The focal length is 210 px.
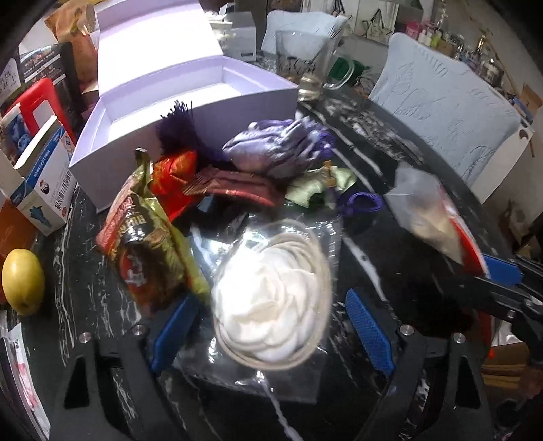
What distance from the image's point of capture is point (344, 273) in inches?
5.22

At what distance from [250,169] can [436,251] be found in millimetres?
176

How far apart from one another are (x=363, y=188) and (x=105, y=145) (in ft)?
0.733

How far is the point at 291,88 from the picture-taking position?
0.544 feet

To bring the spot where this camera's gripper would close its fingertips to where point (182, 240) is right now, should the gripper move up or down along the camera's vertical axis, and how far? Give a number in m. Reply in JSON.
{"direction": "up", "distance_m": 0.029}

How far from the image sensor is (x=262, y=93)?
0.515 ft

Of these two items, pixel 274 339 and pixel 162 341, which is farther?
pixel 274 339

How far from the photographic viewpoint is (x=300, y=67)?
0.223 metres

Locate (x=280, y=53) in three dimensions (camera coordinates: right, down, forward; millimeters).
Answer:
(15, -248, 217)

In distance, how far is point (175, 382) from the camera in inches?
3.51

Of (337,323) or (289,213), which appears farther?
(289,213)

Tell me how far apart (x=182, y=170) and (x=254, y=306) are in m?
0.106

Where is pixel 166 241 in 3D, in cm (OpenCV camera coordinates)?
(-4.8, 0.6, 8.8)

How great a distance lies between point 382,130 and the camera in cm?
24.9

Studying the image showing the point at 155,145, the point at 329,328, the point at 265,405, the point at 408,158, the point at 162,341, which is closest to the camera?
the point at 162,341

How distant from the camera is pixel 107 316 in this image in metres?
0.104

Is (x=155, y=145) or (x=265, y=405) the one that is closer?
(x=265, y=405)

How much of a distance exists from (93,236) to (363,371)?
0.234 m

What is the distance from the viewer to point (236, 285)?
0.103m

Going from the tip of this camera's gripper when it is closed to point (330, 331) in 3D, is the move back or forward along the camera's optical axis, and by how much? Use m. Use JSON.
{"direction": "back", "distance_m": 0.018}

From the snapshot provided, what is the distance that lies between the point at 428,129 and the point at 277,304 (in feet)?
1.963

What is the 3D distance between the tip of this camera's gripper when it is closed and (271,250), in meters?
0.026

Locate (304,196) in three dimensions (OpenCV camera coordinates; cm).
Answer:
(2.2, -2.2, 13.6)

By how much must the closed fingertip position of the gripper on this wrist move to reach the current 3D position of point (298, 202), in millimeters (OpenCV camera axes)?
(19, -53, 8)

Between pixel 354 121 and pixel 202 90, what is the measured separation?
25.6cm

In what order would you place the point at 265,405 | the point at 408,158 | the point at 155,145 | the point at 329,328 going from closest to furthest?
the point at 265,405 < the point at 329,328 < the point at 155,145 < the point at 408,158

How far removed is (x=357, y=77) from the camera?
4.900 ft
